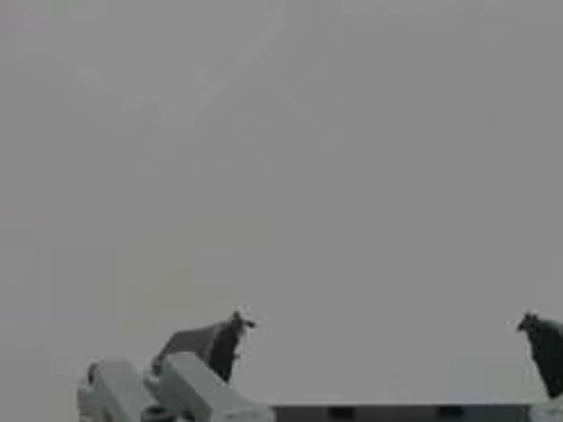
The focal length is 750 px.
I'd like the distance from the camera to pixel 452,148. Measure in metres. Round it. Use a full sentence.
The camera is separated from pixel 452,148 by 0.56 metres.
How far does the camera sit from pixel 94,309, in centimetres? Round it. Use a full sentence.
The camera is separated from pixel 94,309 by 62 centimetres.
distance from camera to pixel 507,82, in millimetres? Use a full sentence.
Looking through the camera, pixel 507,82 is about 554 millimetres away.
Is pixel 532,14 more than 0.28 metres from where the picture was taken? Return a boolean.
True
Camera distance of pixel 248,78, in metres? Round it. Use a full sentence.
From where the picture was taken, pixel 248,78 is about 0.58 metres away.
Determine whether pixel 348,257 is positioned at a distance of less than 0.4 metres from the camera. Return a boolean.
False
